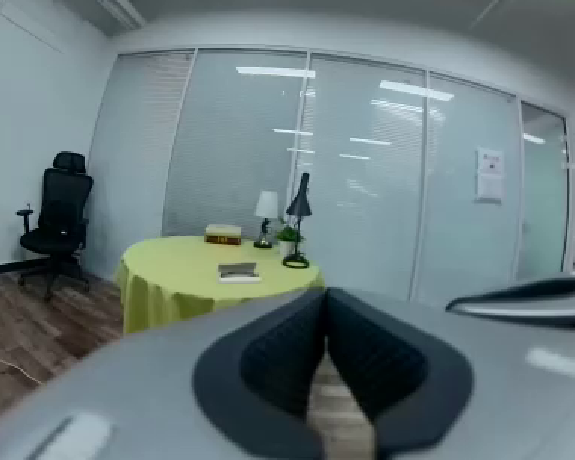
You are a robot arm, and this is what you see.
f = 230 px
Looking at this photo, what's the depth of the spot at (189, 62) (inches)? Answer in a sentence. The spot at (189, 62) lies at roughly 67.8 in from the camera.
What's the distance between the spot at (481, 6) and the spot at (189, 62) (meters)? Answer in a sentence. The spot at (189, 62) lies at a distance from the spot at (481, 6) of about 3.307 m.
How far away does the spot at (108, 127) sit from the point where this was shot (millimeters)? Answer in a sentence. The depth of the spot at (108, 127) is 1912 mm.
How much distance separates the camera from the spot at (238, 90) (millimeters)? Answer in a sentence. The spot at (238, 90) has a depth from the camera of 1708 mm.
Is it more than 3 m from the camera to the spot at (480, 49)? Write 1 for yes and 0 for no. 0
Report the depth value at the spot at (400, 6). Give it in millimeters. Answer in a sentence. The distance from the camera to the spot at (400, 6) is 1372 mm.
